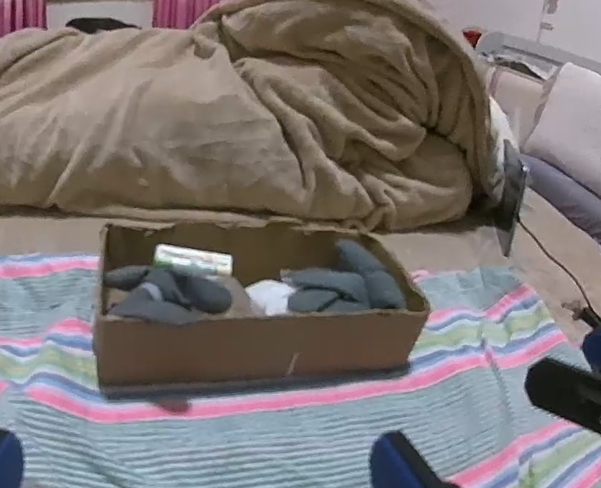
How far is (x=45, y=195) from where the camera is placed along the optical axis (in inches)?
19.69

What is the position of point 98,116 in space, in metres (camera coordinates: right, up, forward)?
(-0.247, 0.172, 0.507)

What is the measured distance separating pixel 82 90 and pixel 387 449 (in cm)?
63.1

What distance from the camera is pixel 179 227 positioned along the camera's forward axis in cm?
36.9

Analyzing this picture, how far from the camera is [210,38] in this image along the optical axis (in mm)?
744

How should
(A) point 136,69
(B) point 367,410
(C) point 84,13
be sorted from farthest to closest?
(C) point 84,13 > (A) point 136,69 > (B) point 367,410

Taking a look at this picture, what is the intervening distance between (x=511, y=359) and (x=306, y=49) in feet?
1.62

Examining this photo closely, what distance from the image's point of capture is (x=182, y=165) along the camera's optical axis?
54.6 centimetres

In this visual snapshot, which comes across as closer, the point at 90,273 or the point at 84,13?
the point at 90,273

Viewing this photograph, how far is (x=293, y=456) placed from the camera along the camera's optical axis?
0.27 m

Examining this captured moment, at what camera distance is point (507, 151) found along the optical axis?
0.87 m

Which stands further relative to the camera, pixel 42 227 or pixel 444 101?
pixel 444 101

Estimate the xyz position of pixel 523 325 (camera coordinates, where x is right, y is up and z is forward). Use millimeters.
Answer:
(274, -84, 479)

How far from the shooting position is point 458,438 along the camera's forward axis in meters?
0.32

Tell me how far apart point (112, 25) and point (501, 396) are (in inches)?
57.80

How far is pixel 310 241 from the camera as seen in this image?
418 mm

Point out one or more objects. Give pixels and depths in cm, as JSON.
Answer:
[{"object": "tan plush duvet", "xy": [182, 125], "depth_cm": 54.2}]

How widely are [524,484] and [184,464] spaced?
0.26 m
